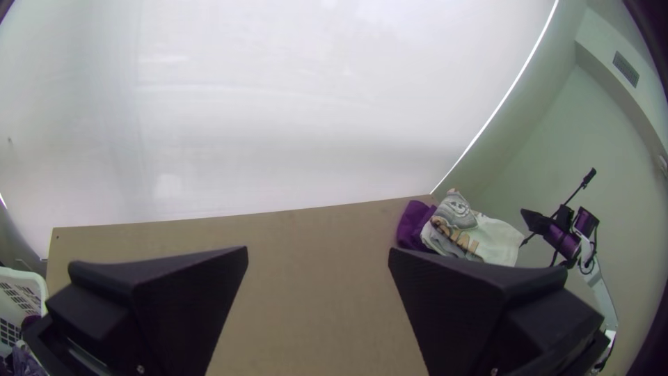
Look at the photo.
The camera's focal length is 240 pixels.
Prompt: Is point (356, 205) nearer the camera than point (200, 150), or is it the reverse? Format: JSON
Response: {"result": "point (200, 150)"}

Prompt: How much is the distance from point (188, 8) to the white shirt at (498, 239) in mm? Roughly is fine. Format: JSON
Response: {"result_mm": 903}

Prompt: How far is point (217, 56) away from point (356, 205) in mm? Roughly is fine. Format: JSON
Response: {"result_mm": 520}

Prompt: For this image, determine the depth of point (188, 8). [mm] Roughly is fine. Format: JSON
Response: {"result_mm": 264}

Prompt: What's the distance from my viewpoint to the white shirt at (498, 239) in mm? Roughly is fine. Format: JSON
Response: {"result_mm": 540}

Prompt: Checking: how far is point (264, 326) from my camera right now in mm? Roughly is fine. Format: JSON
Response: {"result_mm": 375}

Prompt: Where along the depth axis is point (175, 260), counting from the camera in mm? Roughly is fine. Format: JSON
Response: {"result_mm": 66}

